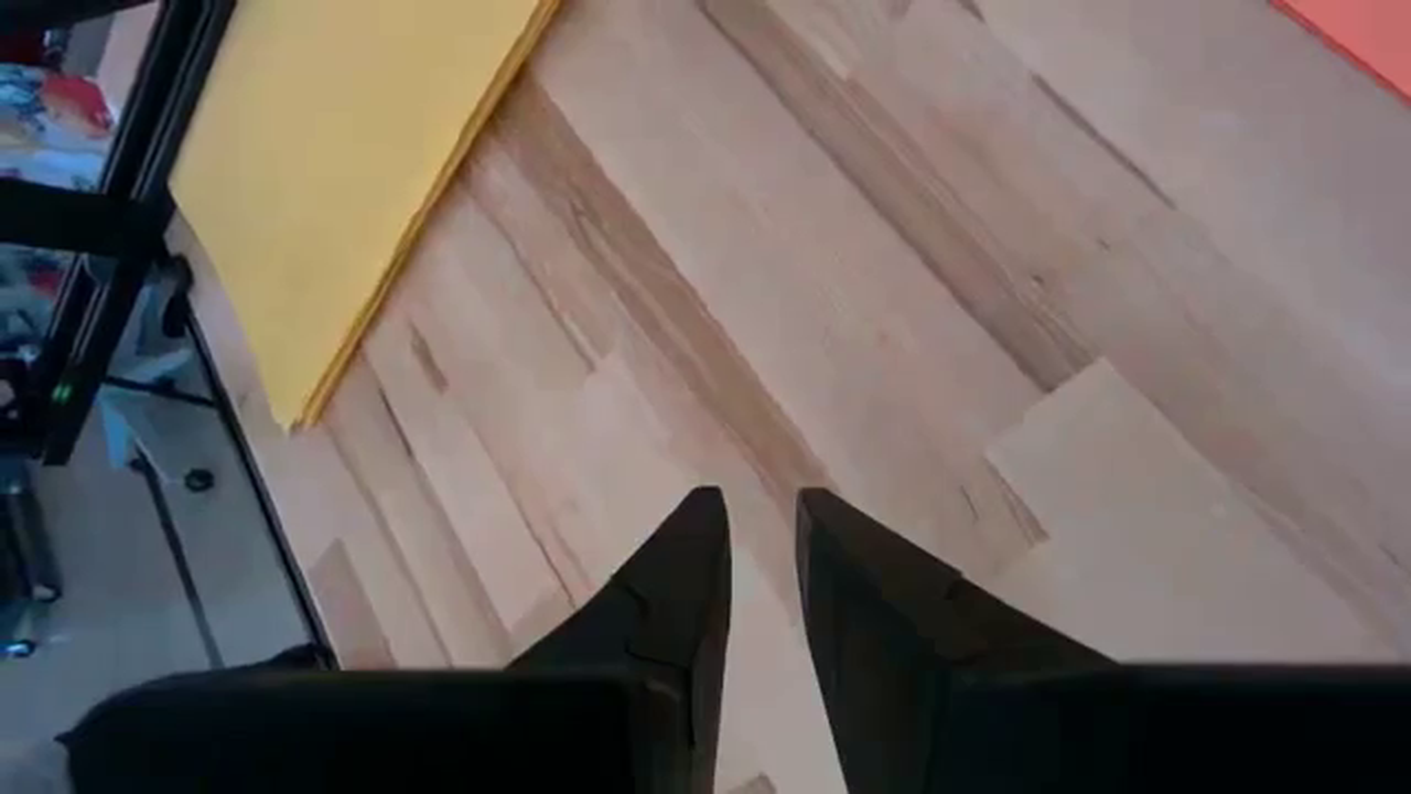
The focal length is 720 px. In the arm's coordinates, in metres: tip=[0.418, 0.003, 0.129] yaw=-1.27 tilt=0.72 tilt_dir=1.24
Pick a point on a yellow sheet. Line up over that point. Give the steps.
Yellow sheet: pixel (353, 153)
Spot straight below the gripper: (992, 479)
Offset right in the picture: about -0.313 m
Offset up in the picture: about 0.160 m
Picture right, in the arm's axes = (cos(yaw), sin(yaw)) = (cos(-1.27), sin(-1.27)) = (0.296, -0.955)
Picture up, in the arm's axes = (-sin(yaw), cos(yaw)) = (0.955, 0.296)
Move = offset right * picture right + offset up * picture up = -0.313 * (0.296, -0.955) + 0.160 * (0.955, 0.296) = (0.060, 0.346) m
Goal = tip + move = (0.418, 0.003) + (0.060, 0.346) = (0.478, 0.349) m
Distance to move = sqrt(0.060^2 + 0.346^2) = 0.351 m
Already lined up (within 0.02 m)? 0.351 >= 0.02, so no
